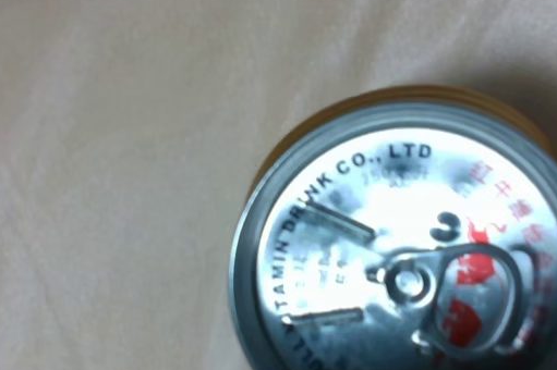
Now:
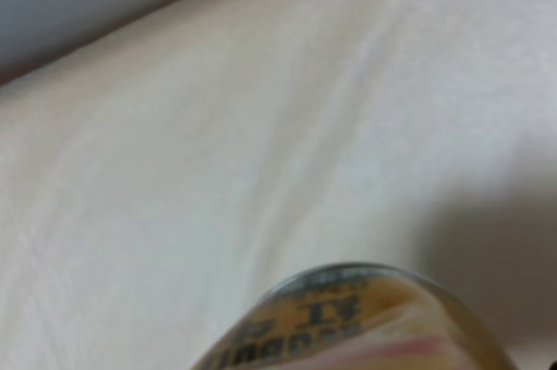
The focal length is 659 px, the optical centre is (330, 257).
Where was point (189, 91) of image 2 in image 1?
out of view
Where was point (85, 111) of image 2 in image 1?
out of view
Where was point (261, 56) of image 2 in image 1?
out of view
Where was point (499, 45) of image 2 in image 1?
out of view
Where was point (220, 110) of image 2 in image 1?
out of view
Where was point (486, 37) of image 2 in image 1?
out of view
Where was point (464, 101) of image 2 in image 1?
out of view
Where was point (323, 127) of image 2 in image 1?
out of view
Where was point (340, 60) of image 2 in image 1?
out of view
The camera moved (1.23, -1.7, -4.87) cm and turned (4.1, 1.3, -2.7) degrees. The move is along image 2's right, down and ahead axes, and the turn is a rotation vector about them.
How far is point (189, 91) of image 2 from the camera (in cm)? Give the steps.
In image 1: out of view, so can't triangulate
Depth by eye ≈ 22.8 cm
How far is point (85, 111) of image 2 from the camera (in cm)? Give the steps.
In image 1: out of view, so can't triangulate
Depth by eye ≈ 23.8 cm
